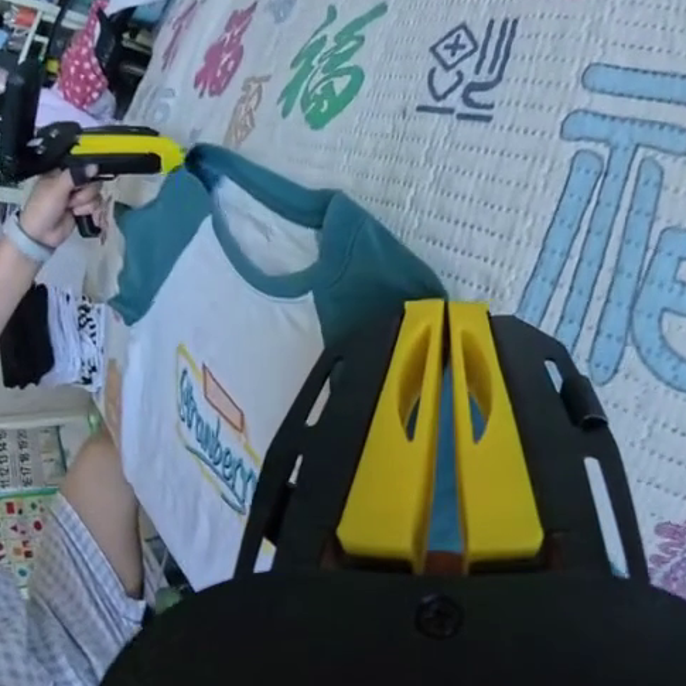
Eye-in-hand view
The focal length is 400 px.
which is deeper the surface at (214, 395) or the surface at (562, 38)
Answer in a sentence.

It's the surface at (214, 395).

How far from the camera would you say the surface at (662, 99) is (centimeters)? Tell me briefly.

10.7 centimetres or so.

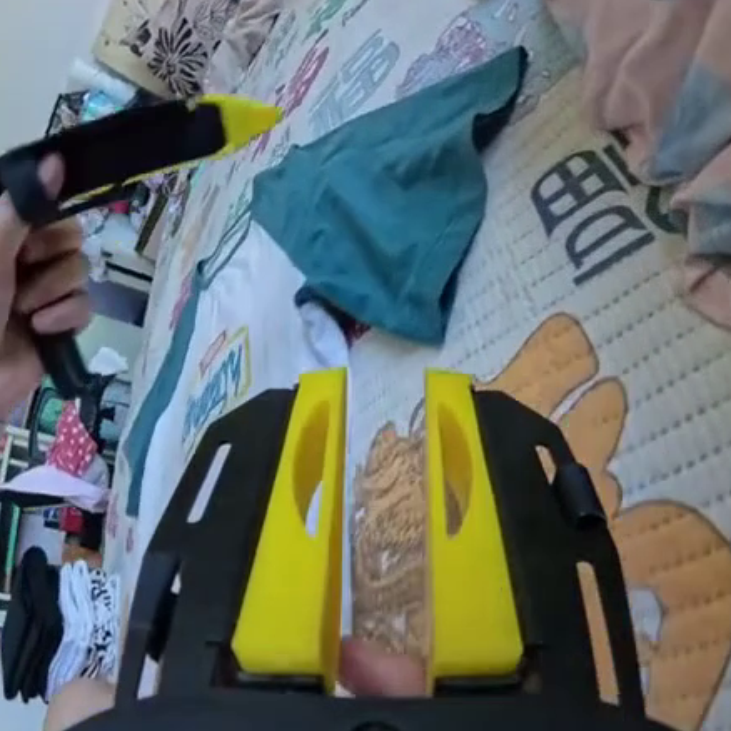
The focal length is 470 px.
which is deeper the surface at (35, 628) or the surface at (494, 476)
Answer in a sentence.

It's the surface at (35, 628).

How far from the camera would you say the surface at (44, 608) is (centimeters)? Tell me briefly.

64.9 centimetres or so.

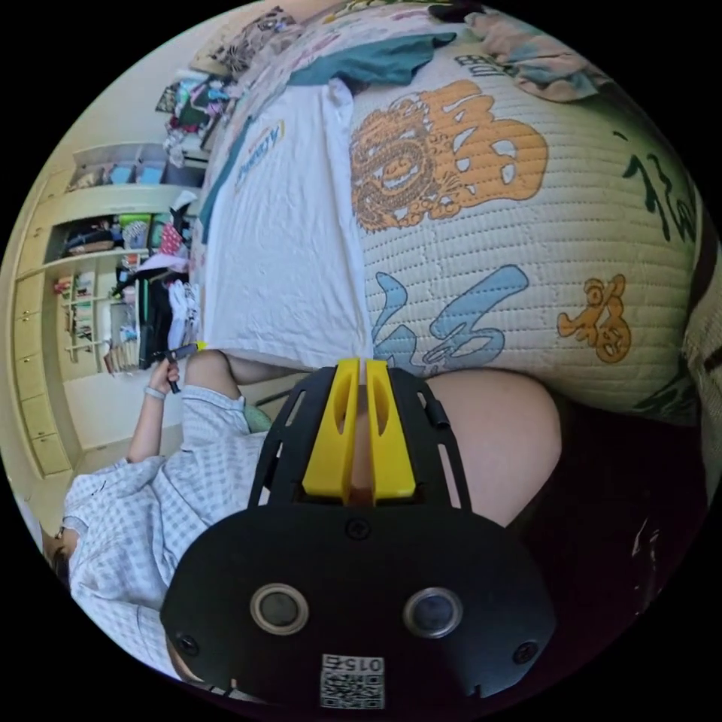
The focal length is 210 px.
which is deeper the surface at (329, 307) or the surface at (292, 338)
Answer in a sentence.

It's the surface at (292, 338).

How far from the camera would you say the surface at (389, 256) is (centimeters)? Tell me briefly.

15.2 centimetres or so.

